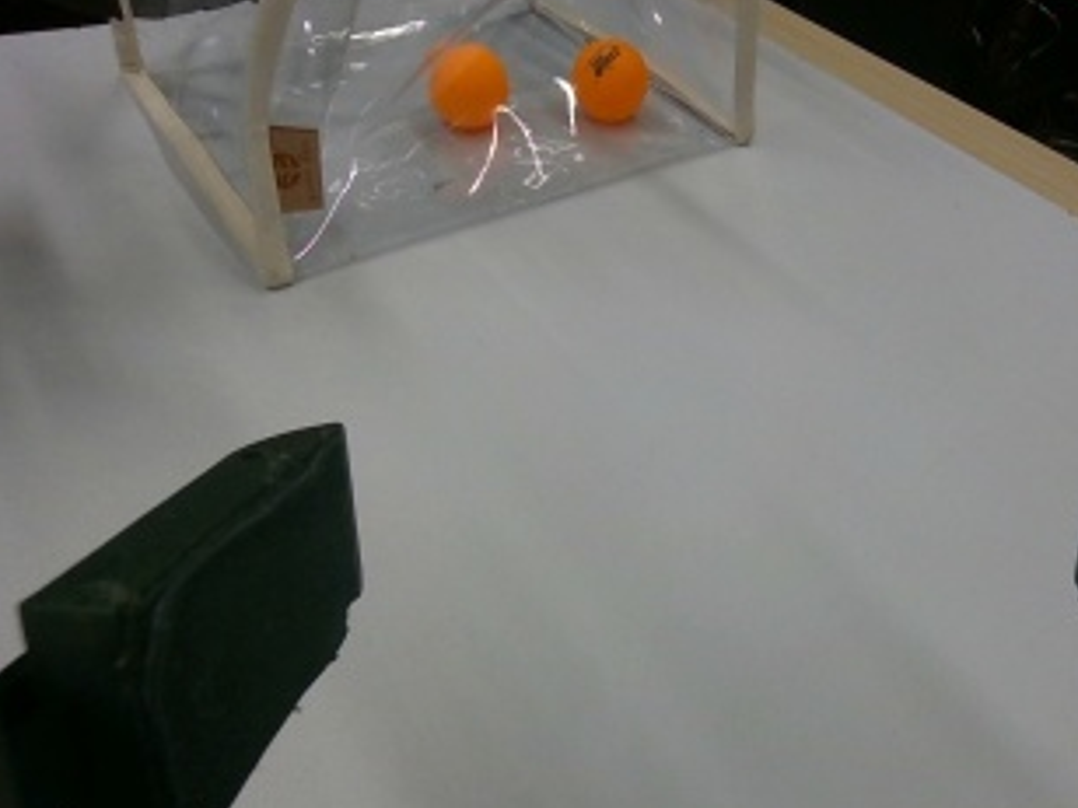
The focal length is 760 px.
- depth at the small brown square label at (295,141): 27.9 cm
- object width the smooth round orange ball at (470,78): 3.7 cm
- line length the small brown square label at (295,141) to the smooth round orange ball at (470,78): 11.7 cm
